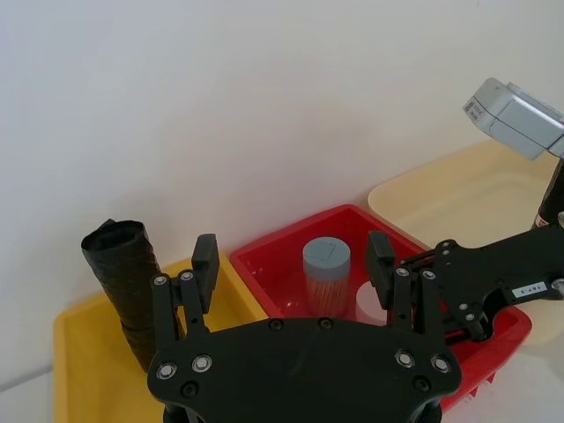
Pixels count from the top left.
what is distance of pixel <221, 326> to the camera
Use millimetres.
394 millimetres
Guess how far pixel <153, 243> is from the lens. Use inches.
14.1 inches
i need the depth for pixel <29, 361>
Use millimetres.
361 millimetres
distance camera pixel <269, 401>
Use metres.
0.096 metres
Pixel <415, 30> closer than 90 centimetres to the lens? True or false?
true
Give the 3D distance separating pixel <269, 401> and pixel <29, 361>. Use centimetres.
38.6 centimetres
